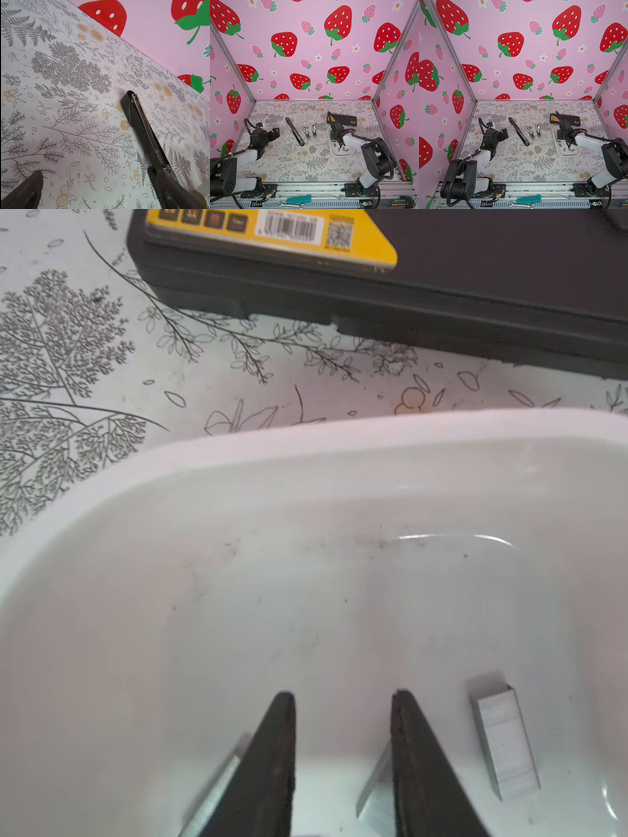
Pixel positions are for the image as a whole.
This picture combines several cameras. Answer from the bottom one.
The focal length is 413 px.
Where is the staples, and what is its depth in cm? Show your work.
Position in the image: (505, 735)
Opposite edges: (481, 748), (526, 736)
Apparent size = sqrt((526 - 481)^2 + (748 - 736)^2) = 47 px
Real size ≈ 1.4 cm
Distance from the camera = focal length * real size / apparent size = 413 * 1.4 / 47 = 12.3 cm
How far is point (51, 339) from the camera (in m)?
0.149
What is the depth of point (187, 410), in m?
0.146
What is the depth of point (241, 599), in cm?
13.2
